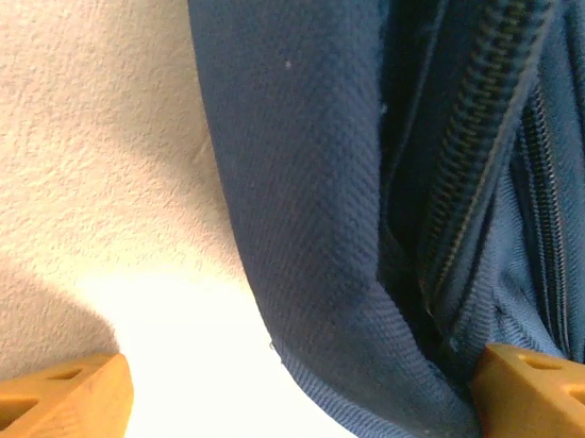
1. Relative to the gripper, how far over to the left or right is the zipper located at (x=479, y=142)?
right 3.1 cm
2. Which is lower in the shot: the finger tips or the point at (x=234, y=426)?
the point at (x=234, y=426)
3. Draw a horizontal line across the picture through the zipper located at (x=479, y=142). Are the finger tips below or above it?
below
